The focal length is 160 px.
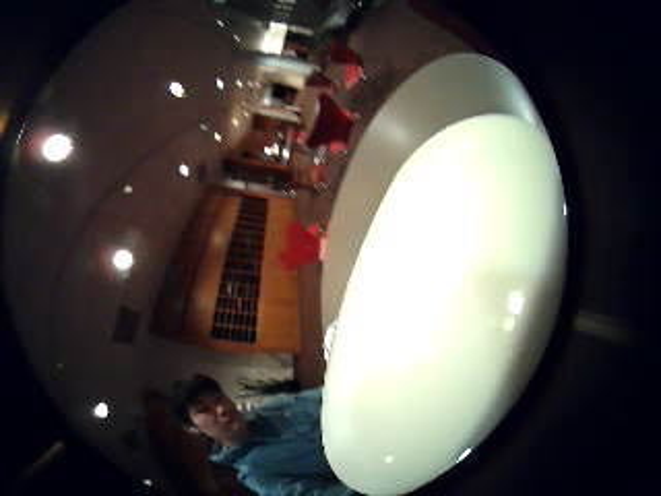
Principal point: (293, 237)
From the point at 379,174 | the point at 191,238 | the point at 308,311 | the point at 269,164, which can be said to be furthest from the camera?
the point at 269,164

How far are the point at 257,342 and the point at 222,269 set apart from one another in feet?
5.546

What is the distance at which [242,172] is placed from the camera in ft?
17.461

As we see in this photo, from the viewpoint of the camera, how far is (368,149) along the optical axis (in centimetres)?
39.9

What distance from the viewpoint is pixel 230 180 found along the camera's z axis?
5.442m

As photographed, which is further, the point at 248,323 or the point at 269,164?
the point at 269,164

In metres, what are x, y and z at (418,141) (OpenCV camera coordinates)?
(0.257, -0.198, 0.243)

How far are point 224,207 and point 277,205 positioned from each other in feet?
5.155

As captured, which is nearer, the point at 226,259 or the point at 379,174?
the point at 379,174

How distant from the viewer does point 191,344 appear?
2347 millimetres

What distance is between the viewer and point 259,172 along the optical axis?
17.510ft

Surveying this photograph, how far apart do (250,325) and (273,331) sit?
1.492 ft

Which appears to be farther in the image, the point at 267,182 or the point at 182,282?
the point at 267,182

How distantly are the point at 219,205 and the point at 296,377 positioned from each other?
4659 mm

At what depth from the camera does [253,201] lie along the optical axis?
4.672 metres

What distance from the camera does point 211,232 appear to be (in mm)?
3797

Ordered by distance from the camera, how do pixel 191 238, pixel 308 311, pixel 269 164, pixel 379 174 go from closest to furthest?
pixel 379 174 < pixel 308 311 < pixel 191 238 < pixel 269 164

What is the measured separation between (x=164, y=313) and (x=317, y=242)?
3.392 m

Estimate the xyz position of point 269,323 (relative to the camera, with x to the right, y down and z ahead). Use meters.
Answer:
(-0.462, 1.683, 2.866)

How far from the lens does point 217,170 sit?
4.841 m

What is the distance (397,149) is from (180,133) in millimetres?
3725

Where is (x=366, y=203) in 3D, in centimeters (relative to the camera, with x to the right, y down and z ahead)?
(20.3, -9.4, 41.7)

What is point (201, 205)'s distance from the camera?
4.208 m
